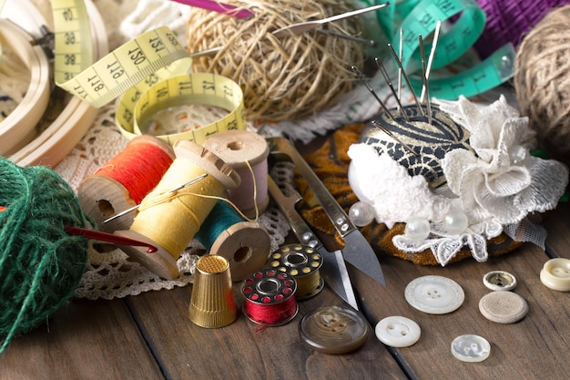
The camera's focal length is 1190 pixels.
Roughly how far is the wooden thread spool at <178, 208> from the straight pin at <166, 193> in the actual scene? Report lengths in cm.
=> The distance from the wooden thread spool at <178, 208> to the straight pin at <166, 193> is 1.0 cm.
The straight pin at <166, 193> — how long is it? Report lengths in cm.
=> The longest side of the straight pin at <166, 193> is approximately 5.3 cm.
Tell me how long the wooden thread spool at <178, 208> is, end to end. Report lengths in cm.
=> Along its longest axis, the wooden thread spool at <178, 208> measures 6.0 cm.
